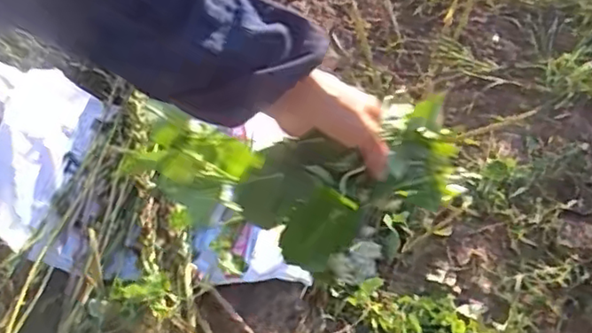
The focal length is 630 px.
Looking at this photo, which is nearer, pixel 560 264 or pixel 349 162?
pixel 349 162

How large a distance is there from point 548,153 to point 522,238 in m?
0.261

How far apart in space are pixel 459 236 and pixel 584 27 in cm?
80.3

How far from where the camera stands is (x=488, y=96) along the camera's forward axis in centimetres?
170.6

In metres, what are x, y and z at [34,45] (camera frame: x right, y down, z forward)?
(-0.724, -0.334, 1.730)

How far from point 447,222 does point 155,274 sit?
660 millimetres

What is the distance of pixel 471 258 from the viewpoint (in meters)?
1.387

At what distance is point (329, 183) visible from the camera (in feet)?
1.660

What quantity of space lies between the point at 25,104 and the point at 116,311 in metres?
0.592

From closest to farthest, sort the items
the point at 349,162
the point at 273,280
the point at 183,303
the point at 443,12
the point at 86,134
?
the point at 349,162 → the point at 183,303 → the point at 273,280 → the point at 86,134 → the point at 443,12

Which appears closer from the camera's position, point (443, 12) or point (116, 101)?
point (116, 101)

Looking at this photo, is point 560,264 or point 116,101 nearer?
point 560,264

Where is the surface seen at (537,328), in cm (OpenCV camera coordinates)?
(49.8, 33.4, 129.1)

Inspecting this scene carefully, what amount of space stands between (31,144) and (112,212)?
248mm

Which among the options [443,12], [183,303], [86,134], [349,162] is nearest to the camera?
[349,162]

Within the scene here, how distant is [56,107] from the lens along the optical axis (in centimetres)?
154.1

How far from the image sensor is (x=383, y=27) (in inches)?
75.32

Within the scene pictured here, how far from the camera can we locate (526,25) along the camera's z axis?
1870 mm

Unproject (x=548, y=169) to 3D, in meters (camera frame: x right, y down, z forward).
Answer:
(0.620, 0.008, 1.540)

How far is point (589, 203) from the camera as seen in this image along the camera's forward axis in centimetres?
148.8

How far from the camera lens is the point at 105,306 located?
126.1 cm

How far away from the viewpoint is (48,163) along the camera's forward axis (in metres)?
1.433

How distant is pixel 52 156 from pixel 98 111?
0.182 m
